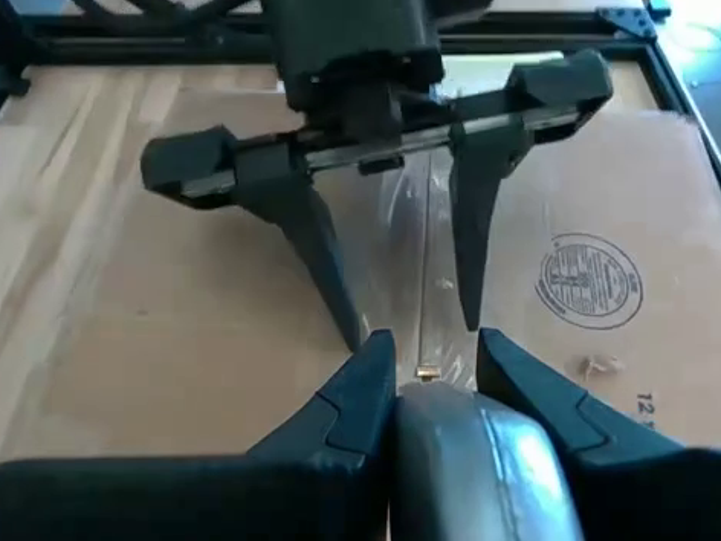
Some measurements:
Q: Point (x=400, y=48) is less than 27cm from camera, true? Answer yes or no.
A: Yes.
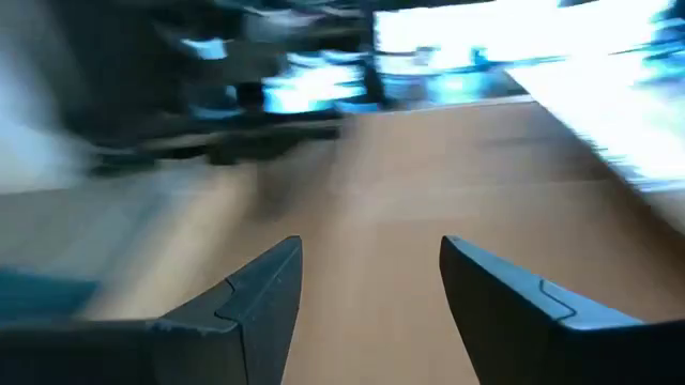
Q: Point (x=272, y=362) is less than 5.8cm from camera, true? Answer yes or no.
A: No.
